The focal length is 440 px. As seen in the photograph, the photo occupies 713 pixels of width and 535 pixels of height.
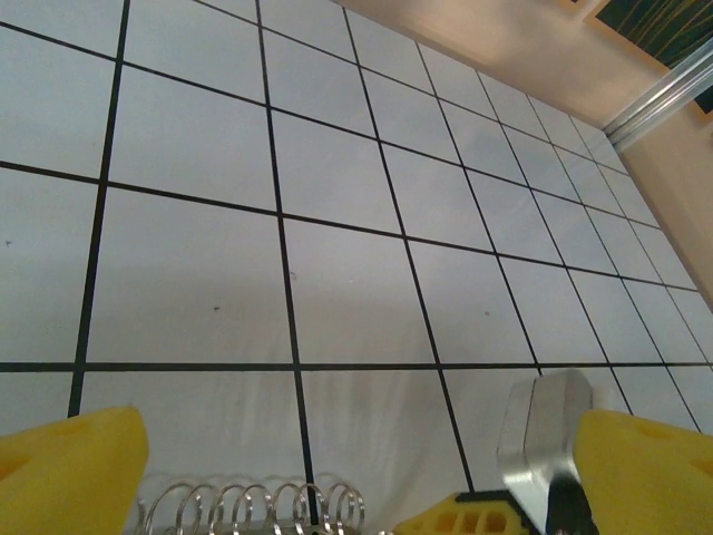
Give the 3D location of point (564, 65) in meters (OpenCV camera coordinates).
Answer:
(0.305, -0.297, 0.634)

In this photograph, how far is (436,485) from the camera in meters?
0.240

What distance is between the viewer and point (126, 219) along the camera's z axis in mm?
227

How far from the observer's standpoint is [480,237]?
0.382 m

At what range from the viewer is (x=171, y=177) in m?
0.254

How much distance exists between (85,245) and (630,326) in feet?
1.551

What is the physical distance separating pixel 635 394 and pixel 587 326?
0.227 feet

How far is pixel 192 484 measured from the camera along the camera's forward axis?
0.183 m

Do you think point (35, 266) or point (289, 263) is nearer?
point (35, 266)

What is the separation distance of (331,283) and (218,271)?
2.73 inches

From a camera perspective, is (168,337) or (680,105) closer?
(168,337)

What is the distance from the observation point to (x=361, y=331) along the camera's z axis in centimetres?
26.8

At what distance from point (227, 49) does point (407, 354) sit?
26.6cm

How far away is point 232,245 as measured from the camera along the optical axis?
0.826ft

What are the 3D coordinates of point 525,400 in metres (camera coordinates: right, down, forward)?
(0.056, 0.043, 0.143)

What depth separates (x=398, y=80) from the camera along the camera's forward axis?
0.451 m

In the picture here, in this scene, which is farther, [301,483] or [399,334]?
[399,334]

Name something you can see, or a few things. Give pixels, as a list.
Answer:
- wire rings [257,507]
